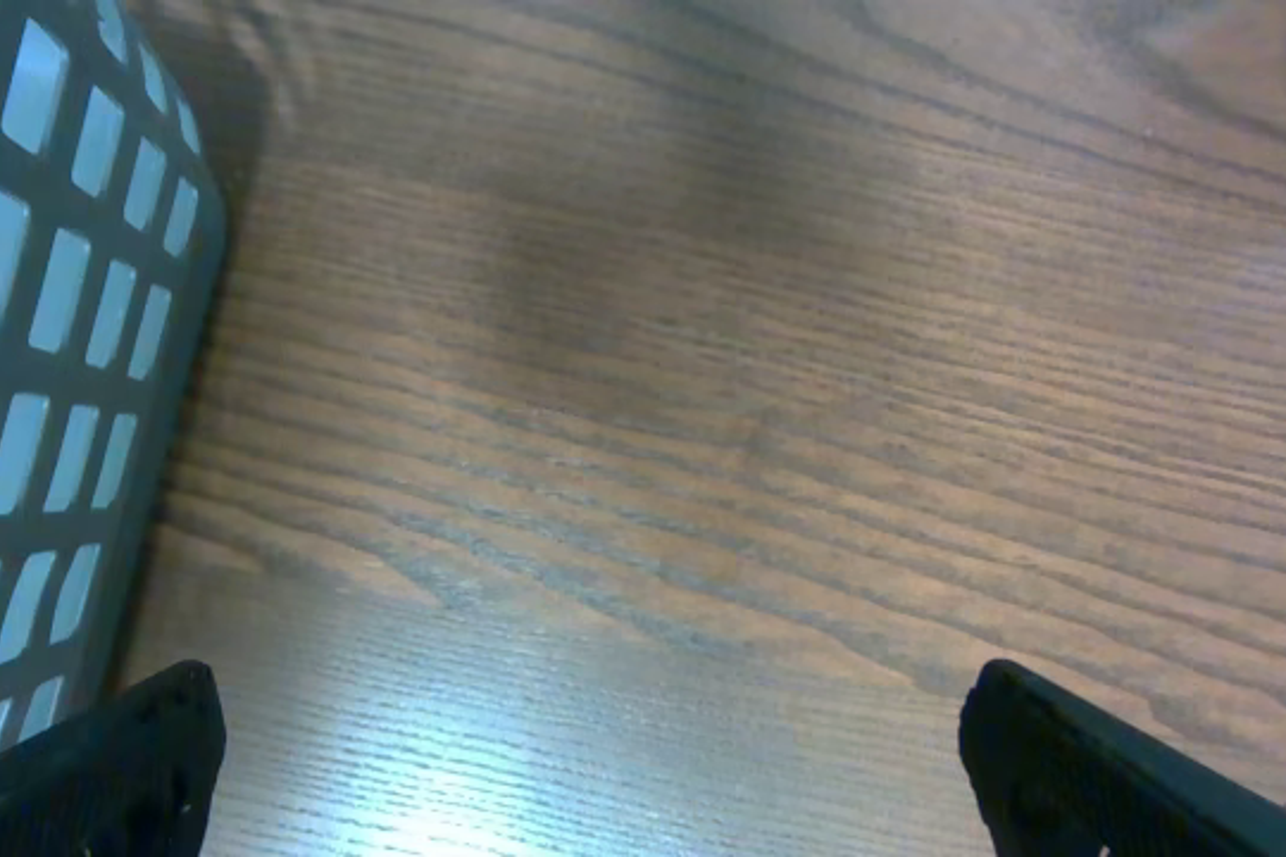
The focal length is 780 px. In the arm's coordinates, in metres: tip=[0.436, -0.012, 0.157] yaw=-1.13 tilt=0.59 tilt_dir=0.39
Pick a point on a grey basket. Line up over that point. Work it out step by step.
Grey basket: at (25, 205)
Going straight down, the gripper lands at: (569, 597)
Gap right in the picture ≈ -0.108 m
Gap up in the picture ≈ 0.083 m
Picture right, in the arm's axes = (cos(yaw), sin(yaw)) = (cos(-1.13), sin(-1.13)) = (0.427, -0.904)
Picture up, in the arm's axes = (-sin(yaw), cos(yaw)) = (0.904, 0.427)
Move = gap right * picture right + gap up * picture up = -0.108 * (0.427, -0.904) + 0.083 * (0.904, 0.427) = (0.029, 0.133) m
Goal = tip + move = (0.436, -0.012) + (0.029, 0.133) = (0.465, 0.121) m
Distance to move = sqrt(0.029^2 + 0.133^2) = 0.136 m
Lined up before moving (within 0.02 m)? 0.136 >= 0.02, so no
